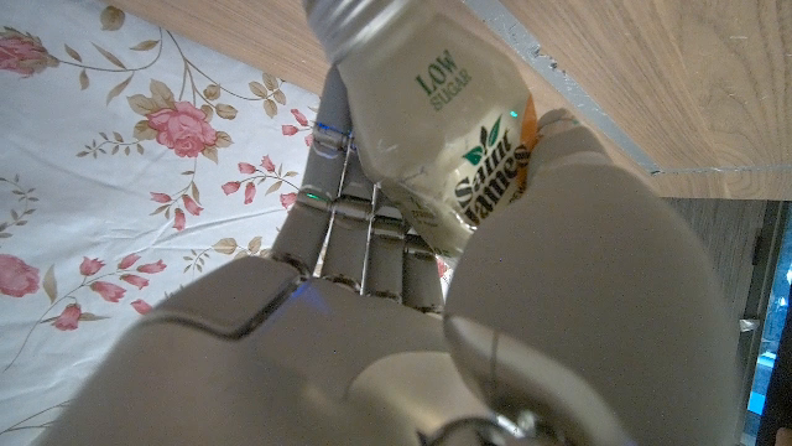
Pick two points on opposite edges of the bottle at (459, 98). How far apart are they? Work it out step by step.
Physical size ≈ 5.7 cm
Opposite edges: (356, 138), (520, 76)
Size in pixels = sqrt((520 - 356)^2 + (138 - 76)^2) = 175 px
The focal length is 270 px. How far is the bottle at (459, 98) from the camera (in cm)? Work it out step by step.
Depth = focal length * physical size / size in pixels = 270 * 5.7 / 175 = 8.8 cm
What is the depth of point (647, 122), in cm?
28.1
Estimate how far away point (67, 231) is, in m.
0.273
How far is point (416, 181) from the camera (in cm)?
9.0
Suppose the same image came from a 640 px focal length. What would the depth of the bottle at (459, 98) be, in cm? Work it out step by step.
Depth = focal length * physical size / size in pixels = 640 * 5.7 / 175 = 20.8 cm
